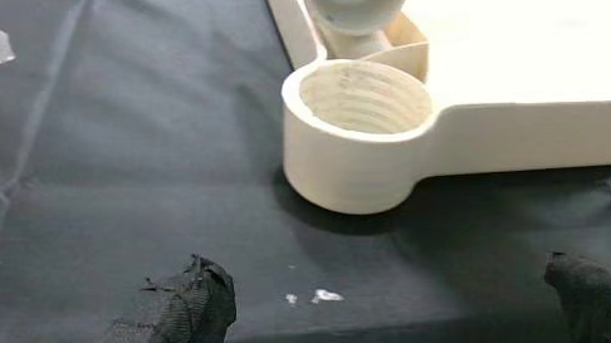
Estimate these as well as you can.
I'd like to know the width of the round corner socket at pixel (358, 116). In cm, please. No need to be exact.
Around 5 centimeters across.
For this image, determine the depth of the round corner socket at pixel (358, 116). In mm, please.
Somewhere near 210 millimeters.
